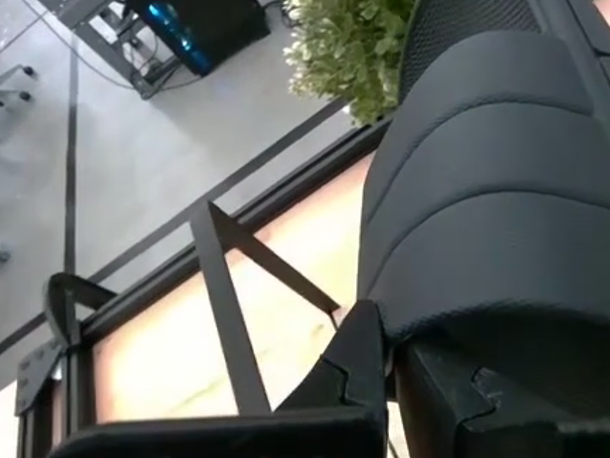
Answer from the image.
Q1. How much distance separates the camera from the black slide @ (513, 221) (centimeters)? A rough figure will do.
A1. 8 centimeters

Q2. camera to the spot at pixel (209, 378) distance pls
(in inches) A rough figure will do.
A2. 15 inches

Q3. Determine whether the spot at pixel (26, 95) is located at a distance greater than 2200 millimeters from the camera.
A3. yes

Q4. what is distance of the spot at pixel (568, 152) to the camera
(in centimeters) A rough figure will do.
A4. 8 centimeters

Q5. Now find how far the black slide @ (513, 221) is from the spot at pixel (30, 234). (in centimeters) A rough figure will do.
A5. 283 centimeters

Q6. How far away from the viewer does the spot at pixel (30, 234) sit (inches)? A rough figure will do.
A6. 98 inches

